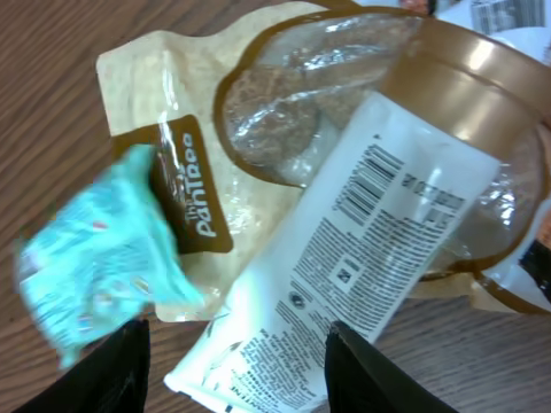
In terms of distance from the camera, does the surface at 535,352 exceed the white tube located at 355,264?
yes
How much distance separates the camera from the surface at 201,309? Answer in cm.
about 20.0 cm
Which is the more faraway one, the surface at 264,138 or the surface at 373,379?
the surface at 264,138
